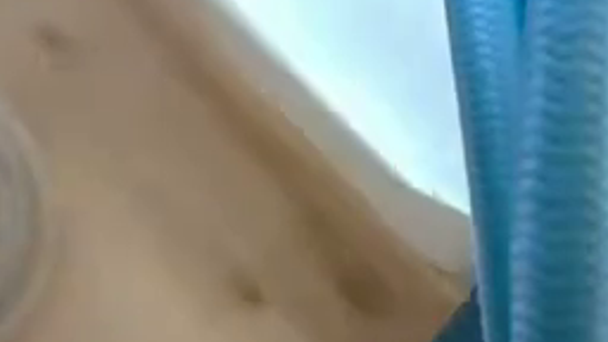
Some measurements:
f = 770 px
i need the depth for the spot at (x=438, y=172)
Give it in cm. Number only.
35.4
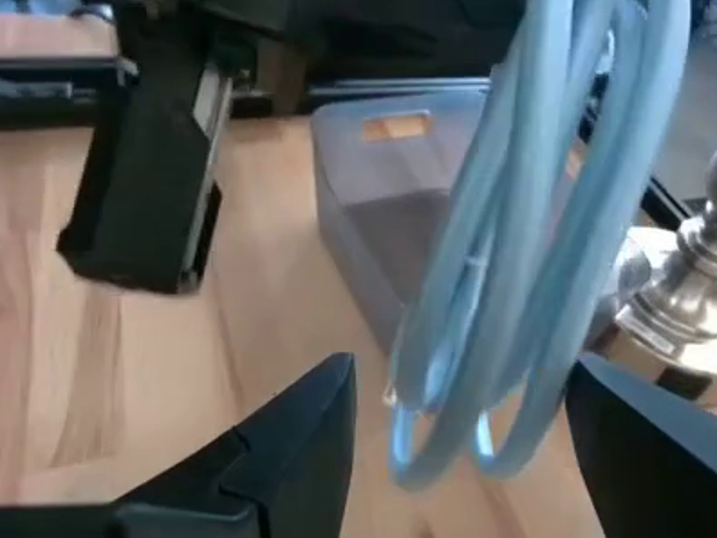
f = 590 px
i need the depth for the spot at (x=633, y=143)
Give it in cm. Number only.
9.5
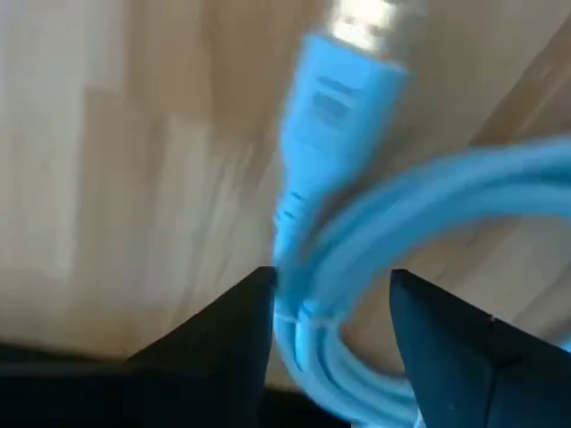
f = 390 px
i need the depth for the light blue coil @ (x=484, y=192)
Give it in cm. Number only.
9.5
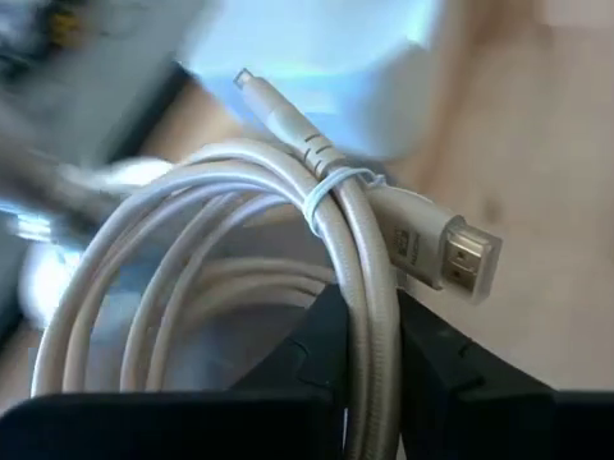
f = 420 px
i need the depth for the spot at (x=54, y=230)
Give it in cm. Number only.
22.2
